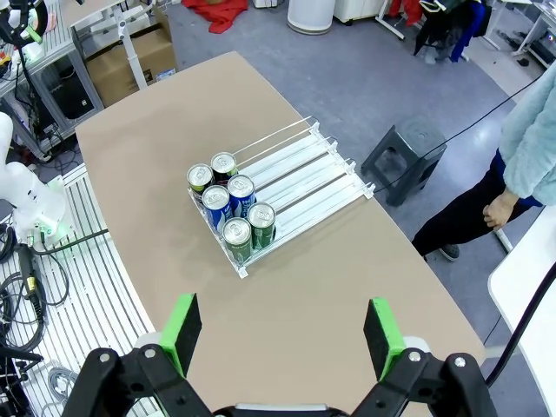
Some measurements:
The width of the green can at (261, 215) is 44mm.
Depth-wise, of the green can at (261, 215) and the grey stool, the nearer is the green can.
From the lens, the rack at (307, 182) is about 754mm away.
